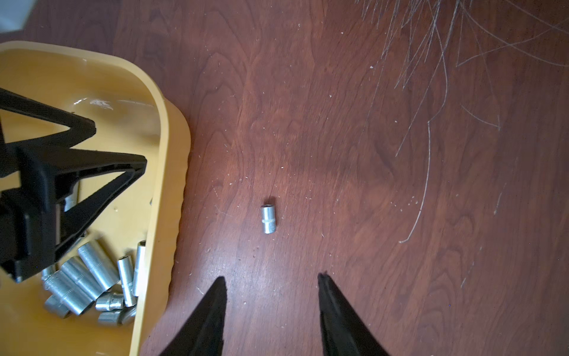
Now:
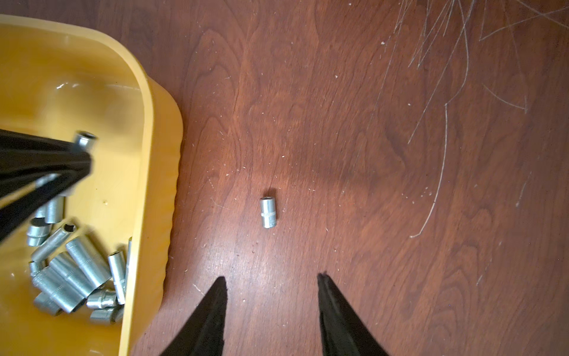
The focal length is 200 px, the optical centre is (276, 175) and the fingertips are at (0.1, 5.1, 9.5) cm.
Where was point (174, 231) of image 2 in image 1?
[180, 237]
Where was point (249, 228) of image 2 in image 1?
[250, 234]
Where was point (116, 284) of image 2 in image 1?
[123, 287]
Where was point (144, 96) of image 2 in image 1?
[160, 112]
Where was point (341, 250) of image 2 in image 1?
[336, 254]
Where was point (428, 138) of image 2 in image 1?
[413, 151]
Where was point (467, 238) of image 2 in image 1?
[450, 243]
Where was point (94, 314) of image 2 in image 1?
[101, 316]
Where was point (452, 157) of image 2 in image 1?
[435, 169]
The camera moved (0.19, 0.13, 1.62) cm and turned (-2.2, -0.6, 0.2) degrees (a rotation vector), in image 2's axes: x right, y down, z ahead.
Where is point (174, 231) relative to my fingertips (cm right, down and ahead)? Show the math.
In image 1: (180, 237)
Lens distortion: small
Without the rotation = (180, 237) rotated by (2.2, 0.6, -0.2) degrees = (184, 229)
Parallax in x = 184 - 174 = 10 px
Pixels from centre = 184 - 276 = -92 px
Depth = (focal length × move right - pixels from centre × move ahead) / parallax = (200 × 0.19 - (-92) × 1.62) / 10 = (38 - (-149.04)) / 10 = 187.04 / 10 = 18.7 cm
Right of the camera ≈ -9.6 cm
Down from the camera ≈ 4.9 cm
From the fingertips = (right, down, depth) - fingertips = (-9.6, 4.9, 18.7) - (0.1, 5.1, 9.5) = (-9.7, -0.2, 9.2) cm
Between the fingers? no
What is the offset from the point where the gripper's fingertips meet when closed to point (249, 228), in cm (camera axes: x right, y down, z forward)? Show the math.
In image 1: (250, 234)
Lens distortion: small
Without the rotation = (250, 234) rotated by (2.2, 0.6, -0.2) degrees = (253, 226)
Parallax in x = 253 - 249 = 4 px, too small to triangulate
Depth ≈ 19.0 cm
Right of the camera ≈ -2.5 cm
Down from the camera ≈ 4.7 cm
From the fingertips = (right, down, depth) - fingertips = (-2.5, 4.7, 19.0) - (0.1, 5.1, 9.5) = (-2.6, -0.4, 9.5) cm
Between the fingers? no
